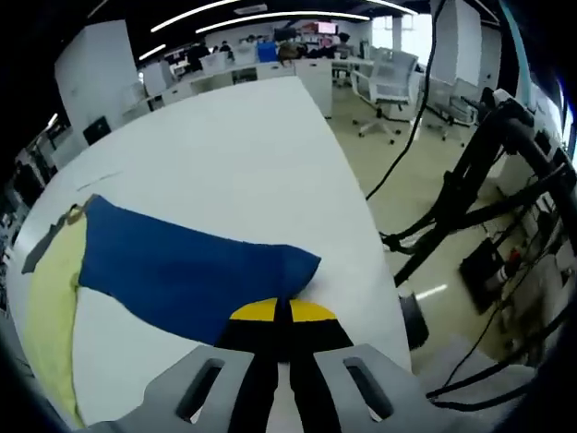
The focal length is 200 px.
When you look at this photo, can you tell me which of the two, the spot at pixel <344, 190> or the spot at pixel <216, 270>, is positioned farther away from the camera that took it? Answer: My answer is the spot at pixel <344, 190>.
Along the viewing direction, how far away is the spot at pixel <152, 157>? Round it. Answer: Roughly 0.33 m from the viewpoint.
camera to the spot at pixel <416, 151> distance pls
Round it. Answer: About 1.56 m.
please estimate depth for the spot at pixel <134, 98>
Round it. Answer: The camera is 1.55 m from the spot at pixel <134, 98>.
